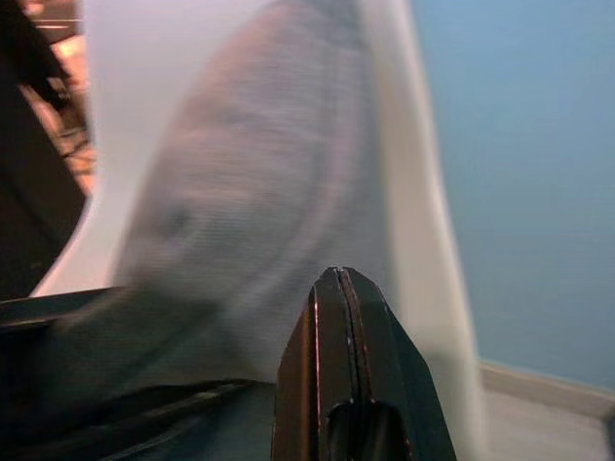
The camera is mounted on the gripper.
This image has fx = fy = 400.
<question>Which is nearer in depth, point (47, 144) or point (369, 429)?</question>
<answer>point (369, 429)</answer>
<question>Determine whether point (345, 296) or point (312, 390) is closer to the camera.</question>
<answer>point (312, 390)</answer>
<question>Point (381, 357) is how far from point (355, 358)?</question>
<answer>0.5 centimeters</answer>
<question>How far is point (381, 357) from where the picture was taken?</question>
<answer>7.3 centimeters</answer>
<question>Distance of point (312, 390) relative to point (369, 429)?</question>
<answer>1.4 centimeters</answer>
